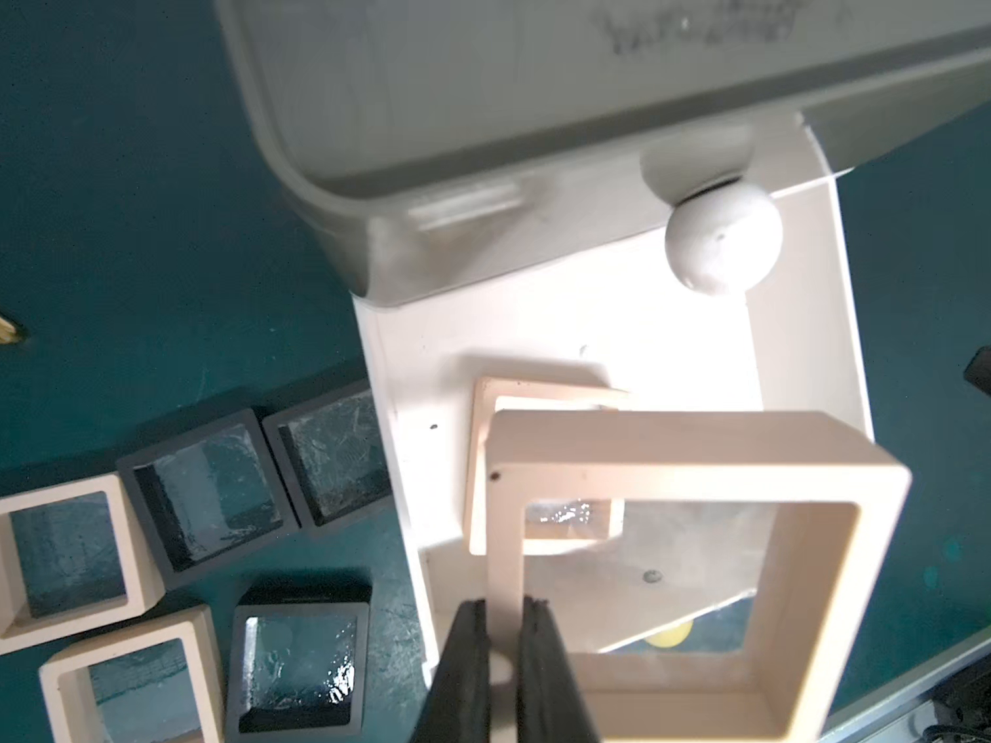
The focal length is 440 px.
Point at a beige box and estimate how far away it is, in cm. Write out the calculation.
Pixel: (8, 626)
Endpoints: (37, 489), (77, 633)
Apparent span = √((77 - 37)² + (633 - 489)²) = 149 px
Actual span ≈ 7.0 cm
Depth = focal length · actual span / apparent span = 440 · 7.0 / 149 = 20.7 cm
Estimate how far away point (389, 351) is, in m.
0.186
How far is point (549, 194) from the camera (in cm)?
8.4
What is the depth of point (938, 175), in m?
0.352
